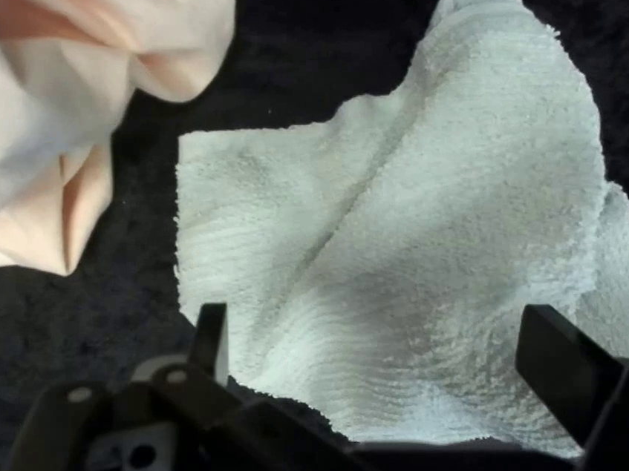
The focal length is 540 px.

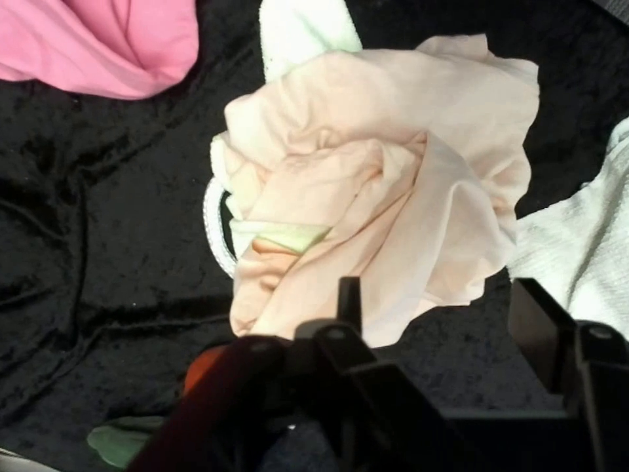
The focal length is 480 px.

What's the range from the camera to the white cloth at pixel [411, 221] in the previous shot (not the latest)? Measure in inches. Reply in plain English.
Judging by eye, the white cloth at pixel [411, 221] in the previous shot (not the latest) is 7.9 inches from the camera.
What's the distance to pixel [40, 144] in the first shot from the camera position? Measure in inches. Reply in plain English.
The range from the camera to pixel [40, 144] in the first shot is 6.0 inches.
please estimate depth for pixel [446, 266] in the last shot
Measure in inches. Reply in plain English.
The distance from the camera to pixel [446, 266] in the last shot is 11.5 inches.
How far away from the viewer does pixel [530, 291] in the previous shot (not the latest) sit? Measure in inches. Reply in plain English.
The z-distance from the camera to pixel [530, 291] in the previous shot (not the latest) is 7.1 inches.
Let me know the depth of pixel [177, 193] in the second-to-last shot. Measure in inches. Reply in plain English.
The camera's distance to pixel [177, 193] in the second-to-last shot comes out to 9.3 inches.
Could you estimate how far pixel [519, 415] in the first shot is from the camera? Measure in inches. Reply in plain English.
The camera's distance to pixel [519, 415] in the first shot comes out to 7.0 inches.
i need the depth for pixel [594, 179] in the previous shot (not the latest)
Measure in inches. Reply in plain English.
Pixel [594, 179] in the previous shot (not the latest) is at a depth of 7.1 inches.
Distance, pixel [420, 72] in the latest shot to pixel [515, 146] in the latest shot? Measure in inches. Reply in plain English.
Pixel [515, 146] in the latest shot lies at a distance from pixel [420, 72] in the latest shot of about 4.0 inches.
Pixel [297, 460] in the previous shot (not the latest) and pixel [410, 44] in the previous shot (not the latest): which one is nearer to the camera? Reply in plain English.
Between pixel [297, 460] in the previous shot (not the latest) and pixel [410, 44] in the previous shot (not the latest), the one more in the foreground is pixel [297, 460] in the previous shot (not the latest).
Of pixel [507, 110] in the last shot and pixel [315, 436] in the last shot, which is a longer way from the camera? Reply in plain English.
Comparing how far pixel [507, 110] in the last shot and pixel [315, 436] in the last shot are from the camera, the farther is pixel [315, 436] in the last shot.
